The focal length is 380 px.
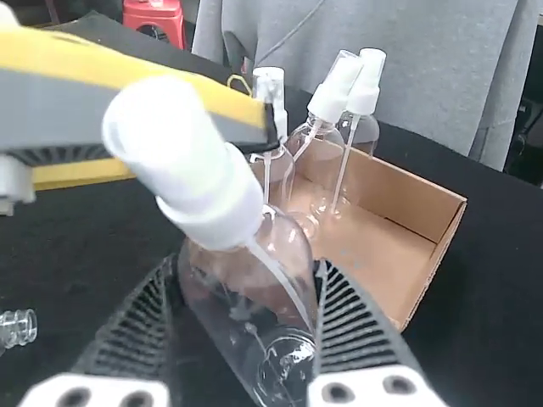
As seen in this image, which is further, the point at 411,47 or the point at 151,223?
the point at 411,47

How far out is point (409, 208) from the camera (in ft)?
1.07

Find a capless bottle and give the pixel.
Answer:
(14, 329)

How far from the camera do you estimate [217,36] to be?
2.199 feet

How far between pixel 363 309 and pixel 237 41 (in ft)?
2.12

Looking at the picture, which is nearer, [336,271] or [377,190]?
[336,271]

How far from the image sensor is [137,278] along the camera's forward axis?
27.3cm

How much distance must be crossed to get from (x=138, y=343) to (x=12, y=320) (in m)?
0.20

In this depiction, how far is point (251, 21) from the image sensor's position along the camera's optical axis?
628mm

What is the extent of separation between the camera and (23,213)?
0.31 m

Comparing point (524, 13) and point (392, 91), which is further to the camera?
point (392, 91)

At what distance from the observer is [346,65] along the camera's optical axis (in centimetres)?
24.0

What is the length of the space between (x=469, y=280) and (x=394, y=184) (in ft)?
0.30

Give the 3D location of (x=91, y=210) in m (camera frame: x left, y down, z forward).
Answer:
(0.145, 0.010, 0.320)

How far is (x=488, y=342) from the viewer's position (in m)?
0.26

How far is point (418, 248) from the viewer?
312 millimetres

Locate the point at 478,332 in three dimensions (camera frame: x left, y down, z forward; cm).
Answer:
(-14.2, 9.0, 26.0)

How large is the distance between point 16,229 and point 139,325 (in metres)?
0.26
